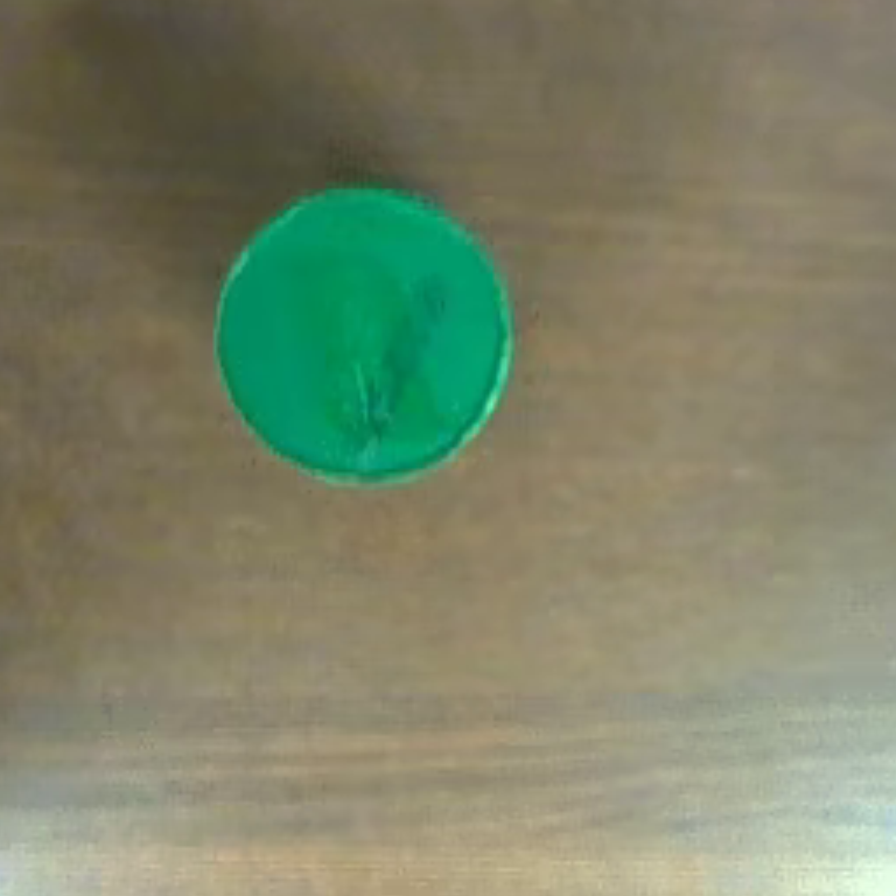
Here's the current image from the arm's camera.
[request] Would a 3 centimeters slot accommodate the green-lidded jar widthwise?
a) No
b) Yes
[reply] a) No
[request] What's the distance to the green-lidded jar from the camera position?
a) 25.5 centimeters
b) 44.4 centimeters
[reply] a) 25.5 centimeters
